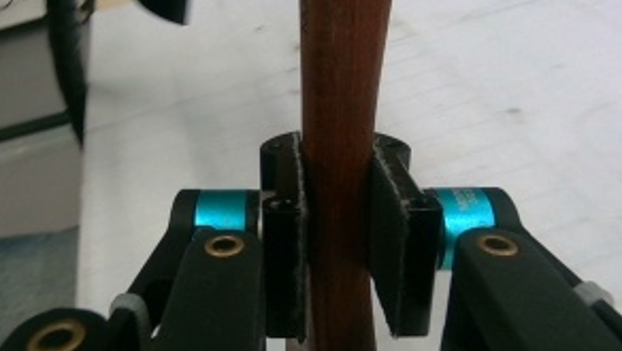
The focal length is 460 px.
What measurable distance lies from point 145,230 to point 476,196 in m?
0.204

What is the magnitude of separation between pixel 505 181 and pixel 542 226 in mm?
30

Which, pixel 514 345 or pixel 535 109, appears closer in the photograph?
pixel 514 345

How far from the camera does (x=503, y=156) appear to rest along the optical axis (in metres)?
0.257

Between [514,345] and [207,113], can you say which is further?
[207,113]

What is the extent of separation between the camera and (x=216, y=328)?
0.167ft

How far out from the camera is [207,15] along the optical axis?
1.346ft

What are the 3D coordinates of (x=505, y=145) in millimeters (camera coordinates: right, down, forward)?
(108, -17, 263)

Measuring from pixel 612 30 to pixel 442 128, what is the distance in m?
0.158

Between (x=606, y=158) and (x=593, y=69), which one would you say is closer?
(x=606, y=158)

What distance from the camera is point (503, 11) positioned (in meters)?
0.360

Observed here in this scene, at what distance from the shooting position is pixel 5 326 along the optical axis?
28.6 centimetres

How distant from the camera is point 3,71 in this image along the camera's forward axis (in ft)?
5.502

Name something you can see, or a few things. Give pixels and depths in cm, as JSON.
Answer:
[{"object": "spoon", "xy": [348, 26], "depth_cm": 7.6}]

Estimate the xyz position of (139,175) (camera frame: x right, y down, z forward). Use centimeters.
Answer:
(-10.4, 0.0, 27.6)

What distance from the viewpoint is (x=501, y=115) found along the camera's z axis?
27.9 centimetres

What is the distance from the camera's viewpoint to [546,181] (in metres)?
0.242

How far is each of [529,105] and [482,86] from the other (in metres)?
0.031
